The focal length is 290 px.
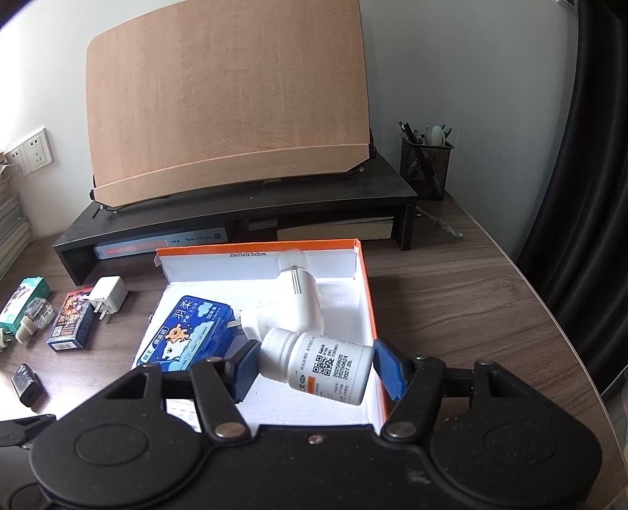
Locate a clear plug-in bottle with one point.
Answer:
[35, 318]

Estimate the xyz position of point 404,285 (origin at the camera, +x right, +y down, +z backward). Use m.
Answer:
(0.096, 0.011, -0.313)

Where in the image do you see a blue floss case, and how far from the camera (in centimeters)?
(185, 337), 22.5 centimeters

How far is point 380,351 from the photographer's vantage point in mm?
122

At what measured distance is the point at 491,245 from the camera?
36.3cm

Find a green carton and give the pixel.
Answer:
[24,300]

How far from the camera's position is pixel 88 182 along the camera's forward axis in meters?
0.441

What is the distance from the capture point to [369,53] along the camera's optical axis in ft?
1.221

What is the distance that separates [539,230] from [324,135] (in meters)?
0.579

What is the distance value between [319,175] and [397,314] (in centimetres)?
19.2

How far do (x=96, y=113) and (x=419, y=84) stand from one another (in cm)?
51.9

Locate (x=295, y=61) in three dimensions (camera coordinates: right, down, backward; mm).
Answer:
(-25, -260, -286)

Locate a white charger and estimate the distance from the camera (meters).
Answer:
(108, 296), 0.281 meters

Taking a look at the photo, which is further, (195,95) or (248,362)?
(195,95)

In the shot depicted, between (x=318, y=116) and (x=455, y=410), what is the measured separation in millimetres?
341

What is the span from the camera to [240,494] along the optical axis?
39mm

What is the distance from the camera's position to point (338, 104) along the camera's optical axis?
1.034 ft

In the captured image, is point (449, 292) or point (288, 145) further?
point (288, 145)

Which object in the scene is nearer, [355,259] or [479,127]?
[355,259]

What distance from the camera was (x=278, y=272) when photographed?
1.030 feet

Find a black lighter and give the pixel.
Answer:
[28, 385]

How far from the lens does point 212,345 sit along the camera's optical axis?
226 mm

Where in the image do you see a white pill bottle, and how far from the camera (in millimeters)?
[326, 365], 122 millimeters
